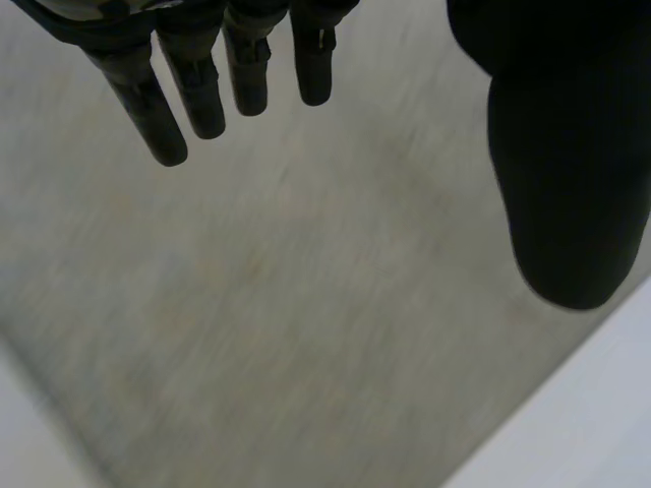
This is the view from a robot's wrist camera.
In terms of distance to the camera, which is greater: the point at (70, 177) or the point at (405, 120)?
Answer:
The point at (405, 120).
Say the depth of the point at (398, 411).
Answer:
56.6 centimetres.
Distance, the point at (70, 177) to the point at (454, 318)?
Answer:
59.1 centimetres.
Give the depth of the point at (35, 287) relative to the camera.
Answer:
52.5 centimetres.
How far off is the point at (165, 351) from whoever took this picture?
Answer:
53.5 centimetres.
Please determine how far apart the point at (35, 287) and the point at (398, 411) are.
Answer:
52.3 centimetres.
